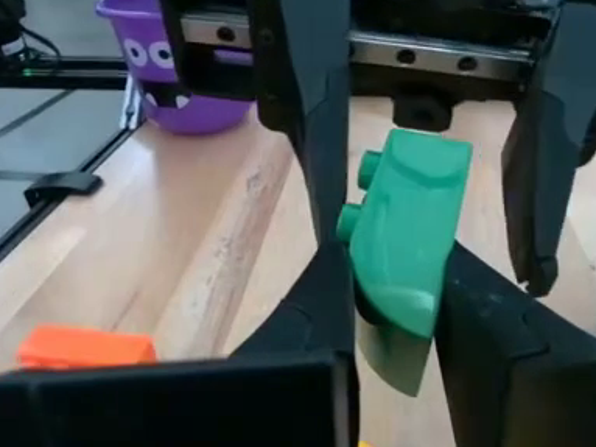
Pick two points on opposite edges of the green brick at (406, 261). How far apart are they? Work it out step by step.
True size ≈ 1.8 cm
Opposite edges: (347, 247), (444, 270)
Apparent size = √((444 − 347)² + (270 − 247)²) = 100 px
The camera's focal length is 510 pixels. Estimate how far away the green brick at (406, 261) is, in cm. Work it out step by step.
Depth = focal length × true size / apparent size = 510 × 1.8 / 100 = 9.2 cm
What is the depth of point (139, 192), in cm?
43.0
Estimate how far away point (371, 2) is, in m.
0.157
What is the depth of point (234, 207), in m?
0.408
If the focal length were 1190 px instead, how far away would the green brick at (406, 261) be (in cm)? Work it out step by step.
Depth = focal length × true size / apparent size = 1190 × 1.8 / 100 = 21.4 cm
